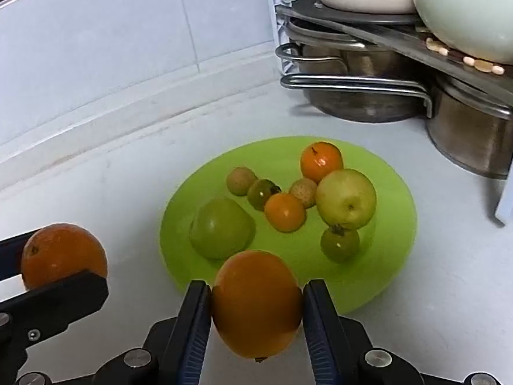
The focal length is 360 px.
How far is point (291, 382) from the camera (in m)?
0.210
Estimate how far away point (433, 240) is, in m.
0.277
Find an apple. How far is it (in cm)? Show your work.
Location: (346, 200)
Endpoints: (315, 198), (376, 198)
Span in pixels = 376 - 315 = 61 px
Actual span ~ 4.8 cm
Depth = focal length * actual span / span in pixels = 360 * 4.8 / 61 = 28.3 cm
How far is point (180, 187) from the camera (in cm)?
35.0
